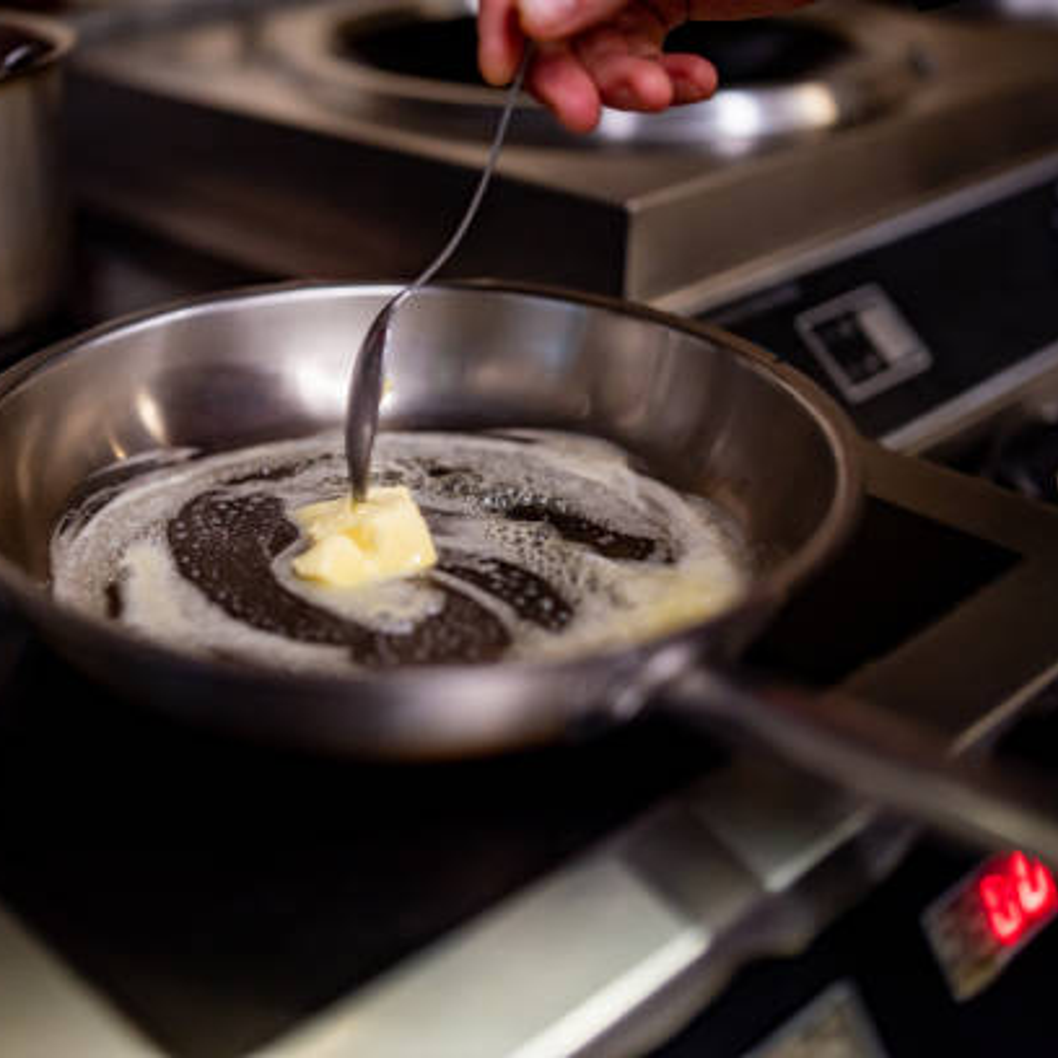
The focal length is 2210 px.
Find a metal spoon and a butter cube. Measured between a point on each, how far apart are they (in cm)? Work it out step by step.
Metal spoon: pixel (379, 328), depth ≈ 63.0 cm
Butter cube: pixel (364, 540), depth ≈ 59.5 cm
Difference in the image plane ≈ 6.1 cm
Depth difference = 63.0 − 59.5 = 3.5 cm
Distance = √(difference in the image plane² + depth difference²) = √(6.1² + 3.5²) = 7.0 cm
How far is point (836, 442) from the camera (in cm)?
57.3
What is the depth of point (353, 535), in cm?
59.4
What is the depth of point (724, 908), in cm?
52.4
